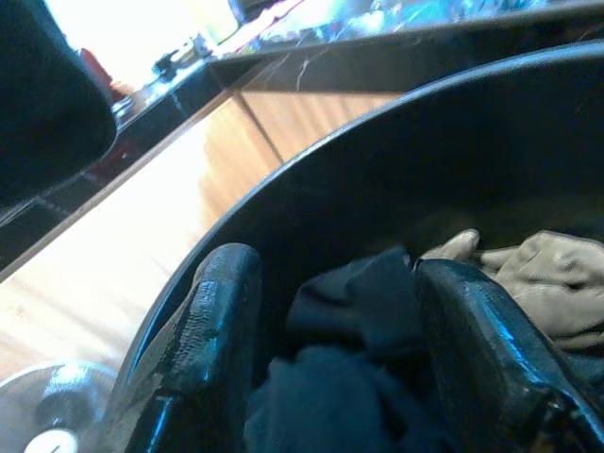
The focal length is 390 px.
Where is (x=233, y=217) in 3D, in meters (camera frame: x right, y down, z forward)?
(-0.045, -0.005, 0.240)

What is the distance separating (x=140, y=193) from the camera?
952 mm

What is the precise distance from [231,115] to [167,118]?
16.2 centimetres

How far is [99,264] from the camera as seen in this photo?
0.950 metres

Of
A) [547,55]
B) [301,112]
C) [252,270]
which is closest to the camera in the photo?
[252,270]

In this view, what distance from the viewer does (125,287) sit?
998 mm

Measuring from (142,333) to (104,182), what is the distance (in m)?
0.829

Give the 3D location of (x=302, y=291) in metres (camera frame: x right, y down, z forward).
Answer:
(-0.002, 0.044, 0.260)

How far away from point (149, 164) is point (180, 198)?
4.56 inches

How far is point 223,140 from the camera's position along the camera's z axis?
101.7cm

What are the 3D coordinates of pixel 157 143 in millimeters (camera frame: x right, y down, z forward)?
(-363, -201, 941)

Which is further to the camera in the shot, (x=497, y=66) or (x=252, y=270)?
(x=497, y=66)

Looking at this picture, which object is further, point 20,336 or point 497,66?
point 20,336

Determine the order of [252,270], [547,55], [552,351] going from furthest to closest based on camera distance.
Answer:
[547,55], [252,270], [552,351]

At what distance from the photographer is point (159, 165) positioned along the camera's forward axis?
95.7cm

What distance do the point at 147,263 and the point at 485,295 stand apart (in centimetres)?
104.3

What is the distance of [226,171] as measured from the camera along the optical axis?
1.047m

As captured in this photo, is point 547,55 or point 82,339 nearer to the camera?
point 547,55

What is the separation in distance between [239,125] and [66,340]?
0.700 m

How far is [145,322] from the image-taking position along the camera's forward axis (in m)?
0.204

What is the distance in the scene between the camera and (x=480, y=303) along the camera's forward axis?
71mm

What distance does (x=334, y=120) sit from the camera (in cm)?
76.7
